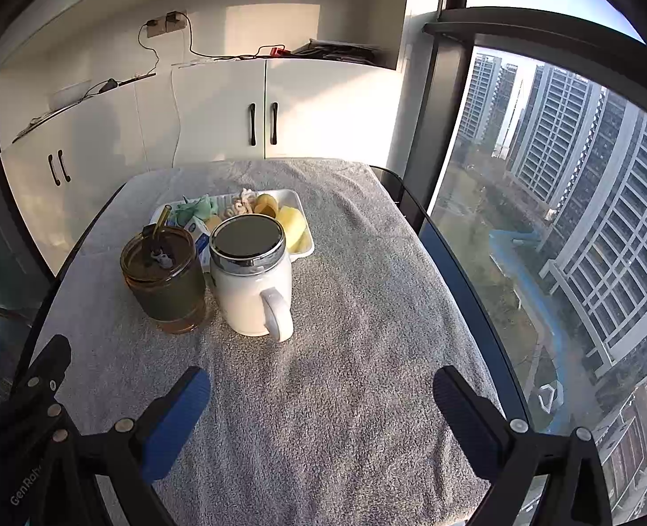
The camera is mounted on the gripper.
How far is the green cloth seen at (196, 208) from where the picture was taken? The green cloth seen at (196, 208) sits about 375 mm away.
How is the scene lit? Bright daylight comes in through the large window on the right.
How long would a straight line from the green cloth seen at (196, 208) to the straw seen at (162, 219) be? I'd say 154 mm.
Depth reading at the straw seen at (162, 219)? I'd say 230 mm.
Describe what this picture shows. Two gripper jaws reach toward a table covered with a grey cloth, holding a white mug, a dark translucent cup and a white tray of small items, beside a window overlooking tall buildings.
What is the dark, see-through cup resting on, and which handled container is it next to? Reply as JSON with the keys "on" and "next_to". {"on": "grey cloth", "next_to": "white mug"}
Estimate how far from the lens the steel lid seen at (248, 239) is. It's roughly 252 mm from the lens.
